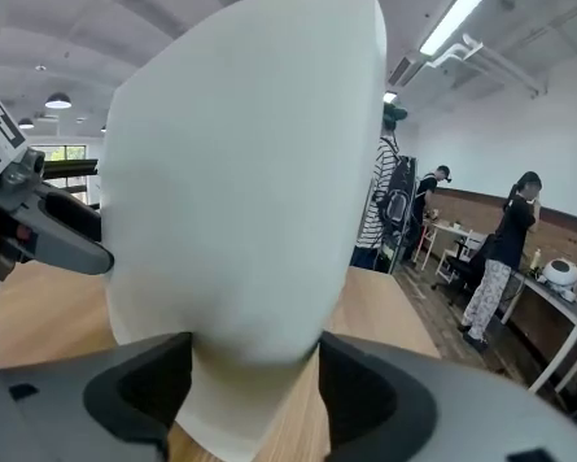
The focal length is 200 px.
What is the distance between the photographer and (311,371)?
0.248 m

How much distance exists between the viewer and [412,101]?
12.243 feet

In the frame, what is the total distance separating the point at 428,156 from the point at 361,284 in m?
5.143

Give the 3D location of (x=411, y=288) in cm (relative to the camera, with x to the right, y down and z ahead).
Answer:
(153.0, 68.4, 221.4)

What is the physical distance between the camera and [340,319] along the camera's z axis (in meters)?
0.376

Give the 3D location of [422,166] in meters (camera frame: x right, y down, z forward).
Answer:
(3.343, -1.584, 4.419)

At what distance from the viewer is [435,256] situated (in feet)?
11.289

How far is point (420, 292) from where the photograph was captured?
214.0 centimetres

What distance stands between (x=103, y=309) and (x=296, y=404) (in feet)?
1.144

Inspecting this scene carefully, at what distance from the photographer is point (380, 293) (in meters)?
0.503

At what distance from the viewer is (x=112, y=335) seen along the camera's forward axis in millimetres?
198

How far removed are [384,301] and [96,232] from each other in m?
0.587

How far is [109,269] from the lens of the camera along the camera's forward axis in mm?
132

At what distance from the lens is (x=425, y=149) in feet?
13.846

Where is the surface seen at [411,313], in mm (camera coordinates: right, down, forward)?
(311, 198, 436)
